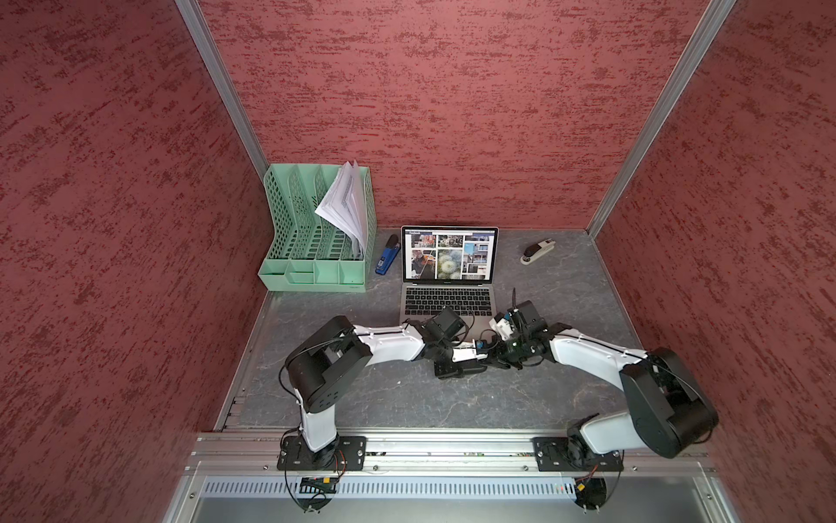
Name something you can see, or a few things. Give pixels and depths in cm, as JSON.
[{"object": "black wireless mouse", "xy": [443, 369], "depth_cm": 80.4}, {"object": "green plastic file organizer", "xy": [313, 259], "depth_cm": 102.4}, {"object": "white perforated cable duct", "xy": [559, 488], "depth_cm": 72.0}, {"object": "silver open laptop", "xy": [443, 267], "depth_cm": 103.7}, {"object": "blue stapler", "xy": [392, 247], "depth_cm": 113.1}, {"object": "white paper stack", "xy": [345, 203], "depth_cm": 89.4}]
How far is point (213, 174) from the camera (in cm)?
82.5
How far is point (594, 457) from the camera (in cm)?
63.7
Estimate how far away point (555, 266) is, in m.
1.13
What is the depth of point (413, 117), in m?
0.92
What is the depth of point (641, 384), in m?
0.45
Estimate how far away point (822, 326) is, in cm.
54.1
